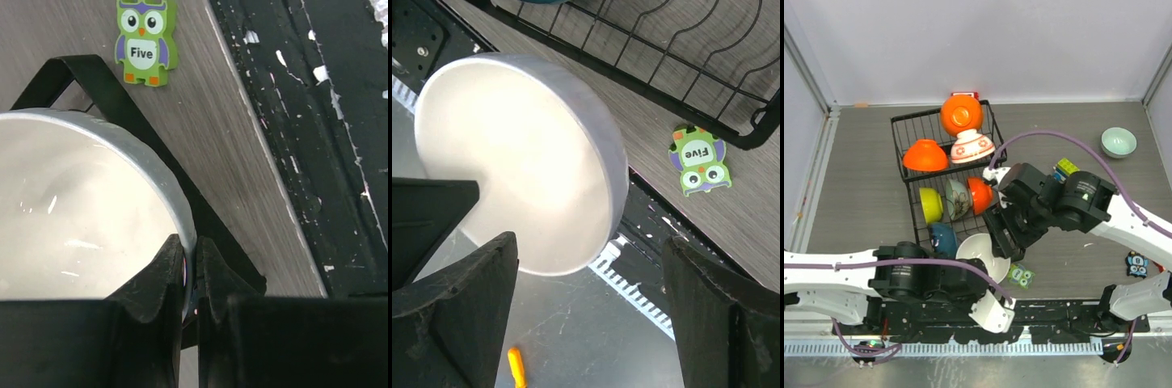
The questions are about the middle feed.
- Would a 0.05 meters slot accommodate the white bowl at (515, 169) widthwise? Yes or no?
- no
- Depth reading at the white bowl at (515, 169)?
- 0.218 meters.
